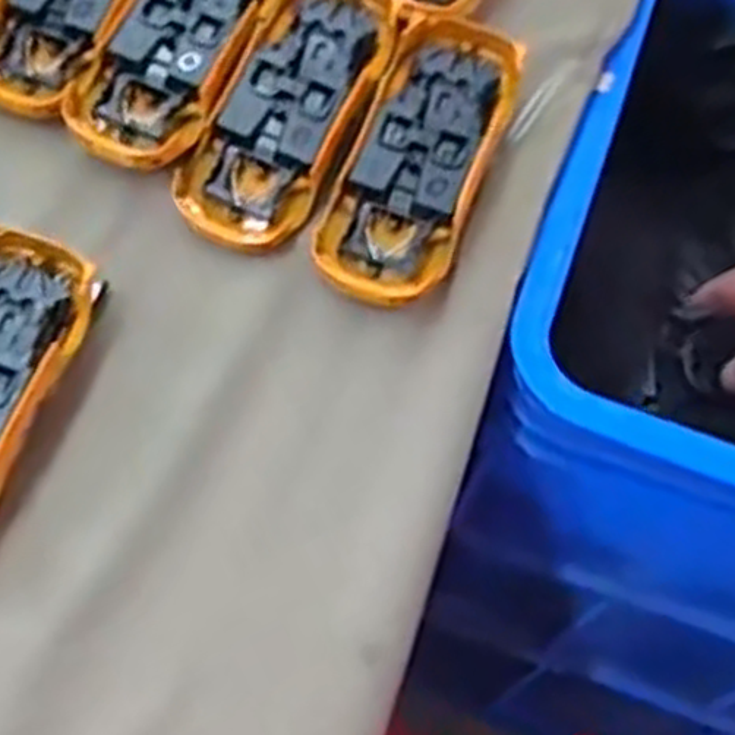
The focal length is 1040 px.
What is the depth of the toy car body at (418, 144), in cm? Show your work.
Opposite edges: (480, 23), (359, 300)
Real size ≈ 12.7 cm
Size in pixels = √((480 - 359)² + (300 - 23)²) = 302 px
Distance = focal length × real size / size in pixels = 1040 × 12.7 / 302 = 43.7 cm
